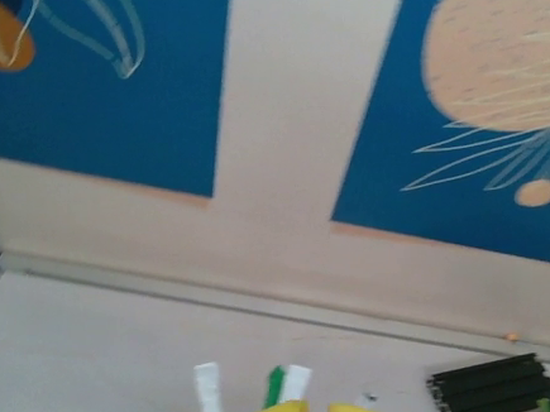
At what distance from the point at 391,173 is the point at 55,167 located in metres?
0.337

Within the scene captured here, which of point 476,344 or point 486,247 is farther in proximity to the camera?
point 476,344

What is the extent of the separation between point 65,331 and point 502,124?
479 millimetres

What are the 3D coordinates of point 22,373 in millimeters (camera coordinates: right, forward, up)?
(-247, 491, -165)

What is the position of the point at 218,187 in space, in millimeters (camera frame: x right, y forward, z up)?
(-57, 514, 18)

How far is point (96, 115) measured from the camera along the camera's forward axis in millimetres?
473

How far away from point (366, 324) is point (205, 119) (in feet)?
1.038

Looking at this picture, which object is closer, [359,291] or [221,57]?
[221,57]

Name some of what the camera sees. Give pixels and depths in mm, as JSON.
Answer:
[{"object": "black block", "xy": [491, 389], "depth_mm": 527}]

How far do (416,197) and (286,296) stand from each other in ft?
0.714

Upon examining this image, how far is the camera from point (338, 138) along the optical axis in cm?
45.8

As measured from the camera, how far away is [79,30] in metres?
0.420

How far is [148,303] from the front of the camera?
57.1cm

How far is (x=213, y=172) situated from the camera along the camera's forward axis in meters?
0.502

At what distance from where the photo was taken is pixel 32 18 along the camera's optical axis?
0.418 m

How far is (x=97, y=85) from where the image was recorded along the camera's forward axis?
0.452 meters

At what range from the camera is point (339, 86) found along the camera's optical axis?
424 millimetres

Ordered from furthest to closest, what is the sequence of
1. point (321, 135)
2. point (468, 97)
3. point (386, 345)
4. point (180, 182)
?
point (386, 345), point (180, 182), point (321, 135), point (468, 97)
